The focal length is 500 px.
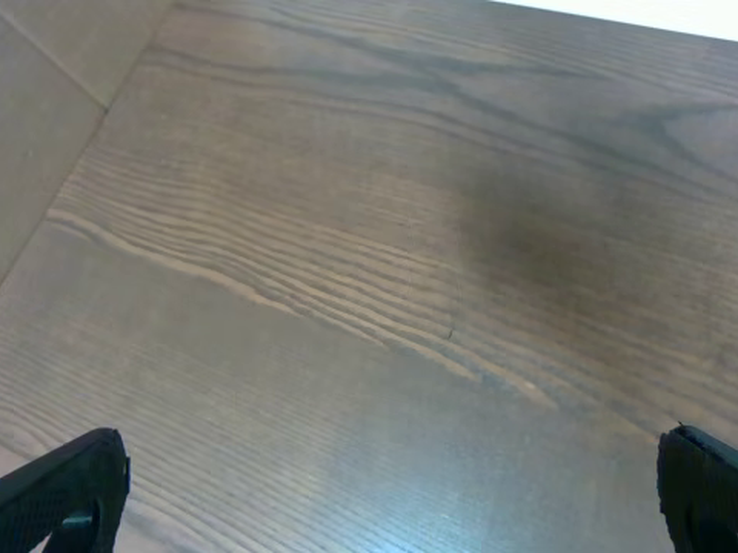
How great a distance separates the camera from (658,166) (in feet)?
1.277

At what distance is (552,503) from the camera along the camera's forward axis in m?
0.334

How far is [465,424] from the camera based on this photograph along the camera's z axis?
36.5 centimetres

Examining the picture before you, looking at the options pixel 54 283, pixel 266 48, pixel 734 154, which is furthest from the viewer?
pixel 266 48

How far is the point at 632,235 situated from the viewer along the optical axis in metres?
0.377

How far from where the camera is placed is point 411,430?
1.223 feet

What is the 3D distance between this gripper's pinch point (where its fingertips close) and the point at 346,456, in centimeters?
30.3

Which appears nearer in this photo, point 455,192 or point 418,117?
point 455,192

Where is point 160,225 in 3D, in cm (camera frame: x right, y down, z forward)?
(-19.6, -4.9, 48.9)

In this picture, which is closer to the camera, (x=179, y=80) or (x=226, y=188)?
(x=226, y=188)

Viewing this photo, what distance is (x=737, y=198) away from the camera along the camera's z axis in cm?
36.6

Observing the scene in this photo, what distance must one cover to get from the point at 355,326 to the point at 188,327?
0.493ft

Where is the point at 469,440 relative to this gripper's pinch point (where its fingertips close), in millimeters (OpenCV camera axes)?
(67, 86, 266)

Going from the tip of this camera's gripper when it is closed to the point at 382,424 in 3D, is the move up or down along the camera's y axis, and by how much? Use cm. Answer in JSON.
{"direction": "down", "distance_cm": 7.9}

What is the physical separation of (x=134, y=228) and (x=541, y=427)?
16.04 inches

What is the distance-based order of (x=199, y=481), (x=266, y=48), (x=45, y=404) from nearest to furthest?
(x=199, y=481) < (x=45, y=404) < (x=266, y=48)

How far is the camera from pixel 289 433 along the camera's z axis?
39.5 cm

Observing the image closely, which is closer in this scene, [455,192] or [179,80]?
[455,192]

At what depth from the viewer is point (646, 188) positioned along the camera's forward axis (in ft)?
1.268

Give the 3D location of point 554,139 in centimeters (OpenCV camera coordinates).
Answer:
(16.1, -11.9, 41.9)

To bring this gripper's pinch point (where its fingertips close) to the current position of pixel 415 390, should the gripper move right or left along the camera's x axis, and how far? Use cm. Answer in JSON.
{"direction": "right", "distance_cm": 2.9}

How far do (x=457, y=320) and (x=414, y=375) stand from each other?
55mm

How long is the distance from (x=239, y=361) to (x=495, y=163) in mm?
275

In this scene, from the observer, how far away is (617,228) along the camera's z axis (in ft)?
1.254

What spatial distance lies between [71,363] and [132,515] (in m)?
0.456

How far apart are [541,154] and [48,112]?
465 mm

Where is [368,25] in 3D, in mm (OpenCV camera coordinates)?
(0, -257, 509)
